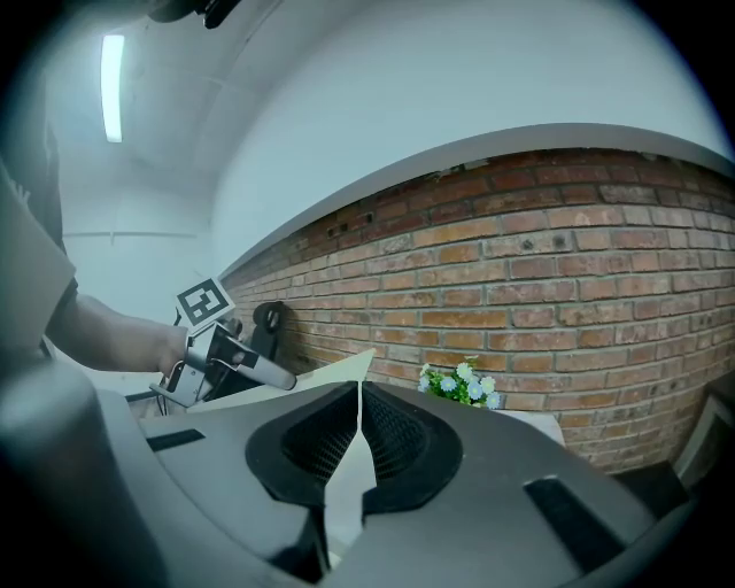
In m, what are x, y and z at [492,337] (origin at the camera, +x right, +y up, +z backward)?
(0.325, -0.107, -0.381)

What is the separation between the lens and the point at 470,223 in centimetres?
39.7

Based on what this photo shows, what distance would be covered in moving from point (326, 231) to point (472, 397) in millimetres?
738

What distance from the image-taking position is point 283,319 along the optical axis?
912 mm

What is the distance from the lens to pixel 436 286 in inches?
18.28

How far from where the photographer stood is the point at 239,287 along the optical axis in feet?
4.788

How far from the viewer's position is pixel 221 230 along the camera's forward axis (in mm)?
1409

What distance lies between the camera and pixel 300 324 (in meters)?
0.851

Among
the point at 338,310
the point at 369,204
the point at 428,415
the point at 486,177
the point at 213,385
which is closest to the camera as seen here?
the point at 428,415

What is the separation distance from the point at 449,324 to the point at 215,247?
2.358m

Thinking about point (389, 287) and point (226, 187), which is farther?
point (226, 187)

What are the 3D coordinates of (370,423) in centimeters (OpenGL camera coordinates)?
(0.3, -7.7, -9.0)

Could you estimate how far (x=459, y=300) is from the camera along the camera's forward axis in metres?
0.428

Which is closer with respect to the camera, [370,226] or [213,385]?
[213,385]

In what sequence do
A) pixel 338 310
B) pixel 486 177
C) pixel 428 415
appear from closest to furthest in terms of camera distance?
1. pixel 428 415
2. pixel 486 177
3. pixel 338 310

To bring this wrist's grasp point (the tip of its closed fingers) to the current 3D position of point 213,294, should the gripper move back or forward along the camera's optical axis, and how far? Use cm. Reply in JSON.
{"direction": "forward", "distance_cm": 7.2}

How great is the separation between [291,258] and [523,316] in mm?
974

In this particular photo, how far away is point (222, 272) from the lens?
4.623ft

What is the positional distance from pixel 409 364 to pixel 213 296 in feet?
1.718

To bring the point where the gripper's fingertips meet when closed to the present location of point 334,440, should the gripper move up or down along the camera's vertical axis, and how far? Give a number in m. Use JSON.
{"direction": "down", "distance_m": 0.027}

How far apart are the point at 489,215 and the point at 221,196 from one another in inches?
97.02

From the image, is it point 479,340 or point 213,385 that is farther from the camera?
point 479,340

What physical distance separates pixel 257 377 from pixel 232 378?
0.043m

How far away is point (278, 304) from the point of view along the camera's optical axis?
83.9 centimetres

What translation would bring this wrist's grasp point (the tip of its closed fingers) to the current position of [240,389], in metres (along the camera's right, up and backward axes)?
(-0.160, -0.074, -0.080)

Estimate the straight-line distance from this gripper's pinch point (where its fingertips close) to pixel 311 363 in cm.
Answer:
80.9

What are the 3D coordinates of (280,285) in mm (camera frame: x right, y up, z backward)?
(-491, 58, -953)
